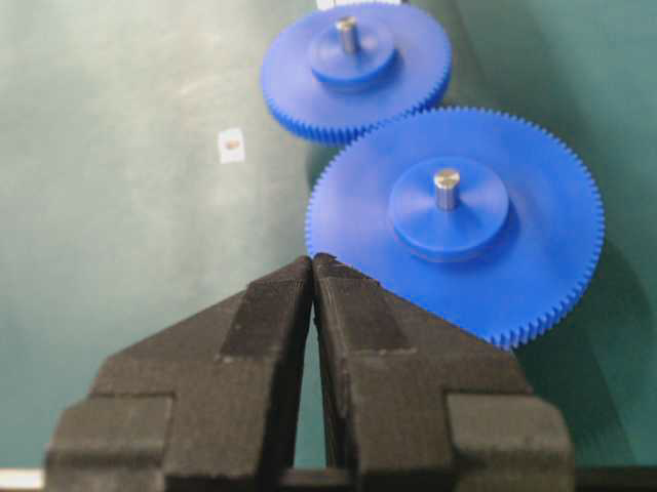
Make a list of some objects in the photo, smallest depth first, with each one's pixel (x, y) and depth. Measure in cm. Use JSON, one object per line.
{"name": "metal peg", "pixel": [446, 180], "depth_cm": 31.4}
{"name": "blue plastic gear", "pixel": [523, 242], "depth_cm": 32.1}
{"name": "metal peg", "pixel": [346, 27], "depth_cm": 38.8}
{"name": "blue plastic gear", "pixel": [320, 92], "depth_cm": 40.2}

